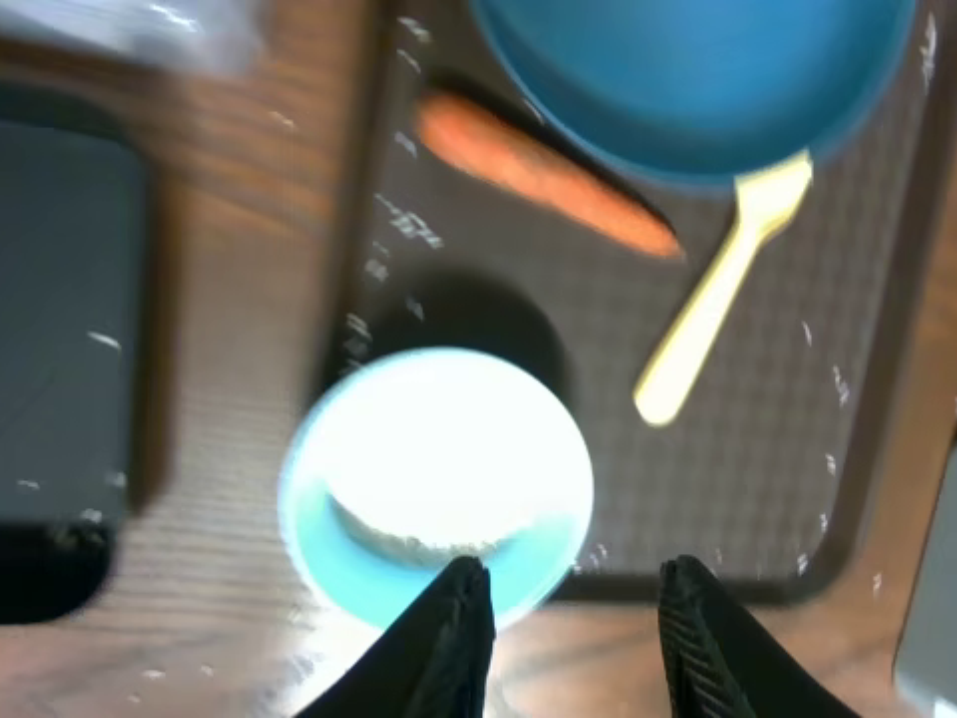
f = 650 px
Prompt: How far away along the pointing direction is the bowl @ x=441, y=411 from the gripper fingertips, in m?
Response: Approximately 0.176 meters.

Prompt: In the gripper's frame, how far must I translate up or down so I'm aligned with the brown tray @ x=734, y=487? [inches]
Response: The gripper should go 5.6 inches down.

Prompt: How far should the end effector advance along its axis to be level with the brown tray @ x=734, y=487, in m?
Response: 0.213 meters ahead.

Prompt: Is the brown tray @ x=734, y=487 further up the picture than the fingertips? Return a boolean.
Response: True.

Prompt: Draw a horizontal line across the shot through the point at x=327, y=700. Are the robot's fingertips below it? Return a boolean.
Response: False.

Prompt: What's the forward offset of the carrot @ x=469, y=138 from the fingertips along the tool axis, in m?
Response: Something like 0.203 meters.

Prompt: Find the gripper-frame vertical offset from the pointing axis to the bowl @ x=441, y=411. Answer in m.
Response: The up/down move of the end effector in its own frame that lines it up with the bowl @ x=441, y=411 is 0.074 meters down.

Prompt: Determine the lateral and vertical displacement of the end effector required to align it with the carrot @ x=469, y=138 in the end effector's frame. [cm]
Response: It's 4.0 centimeters to the left and 3.8 centimeters up in the gripper's frame.

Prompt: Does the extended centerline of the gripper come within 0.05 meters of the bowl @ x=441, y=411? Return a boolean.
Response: False

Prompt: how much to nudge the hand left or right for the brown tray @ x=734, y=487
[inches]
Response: Something like 3.5 inches to the right.

